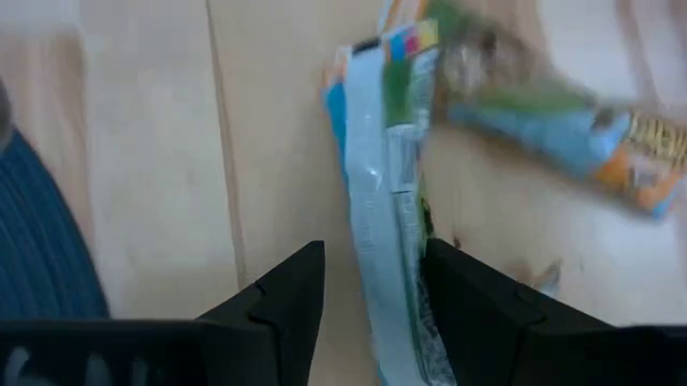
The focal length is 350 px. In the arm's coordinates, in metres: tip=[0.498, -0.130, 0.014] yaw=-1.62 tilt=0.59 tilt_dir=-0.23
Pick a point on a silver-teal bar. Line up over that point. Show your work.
Silver-teal bar: pixel (384, 225)
Going straight down, the gripper lands at: (377, 257)
Error right in the image ≈ 0.000 m
Error up in the image ≈ 0.008 m
Image right, in the arm's axes = (cos(yaw), sin(yaw)) = (cos(-1.62), sin(-1.62)) = (-0.049, -0.999)
Image up, in the arm's axes = (-sin(yaw), cos(yaw)) = (0.999, -0.049)
Move = error right × image right + error up × image up = 0.000 × (-0.049, -0.999) + 0.008 × (0.999, -0.049) = (0.008, 0.000) m
Goal = tip + move = (0.498, -0.130) + (0.008, 0.000) = (0.506, -0.130) m
Distance to move = √(0.008² + 0.000²) = 0.008 m
Lined up before the move (within 0.02 m)? 0.008 < 0.02, so yes
